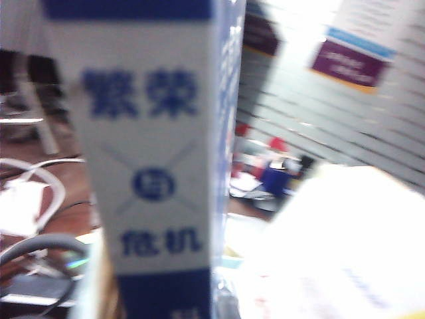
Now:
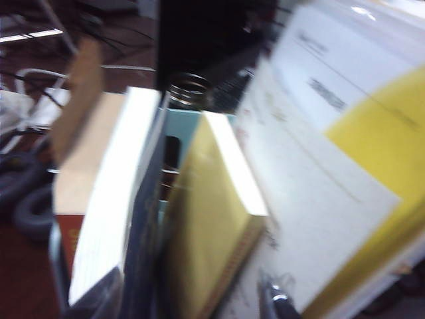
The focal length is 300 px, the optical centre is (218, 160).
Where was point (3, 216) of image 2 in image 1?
out of view
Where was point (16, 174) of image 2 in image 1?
out of view
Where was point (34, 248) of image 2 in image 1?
out of view
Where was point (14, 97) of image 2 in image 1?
out of view
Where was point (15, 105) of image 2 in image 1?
out of view
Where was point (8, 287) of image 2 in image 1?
out of view
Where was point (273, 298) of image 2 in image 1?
on the gripper
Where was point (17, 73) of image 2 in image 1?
out of view
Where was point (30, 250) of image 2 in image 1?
out of view
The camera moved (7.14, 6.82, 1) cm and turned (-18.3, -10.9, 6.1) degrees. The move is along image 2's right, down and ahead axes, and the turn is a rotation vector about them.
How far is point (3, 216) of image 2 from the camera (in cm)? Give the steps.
Same point in image 1: out of view, so can't triangulate
Estimated depth: about 39.4 cm
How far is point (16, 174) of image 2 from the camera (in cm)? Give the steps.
Same point in image 1: out of view, so can't triangulate
Estimated depth: about 40.3 cm
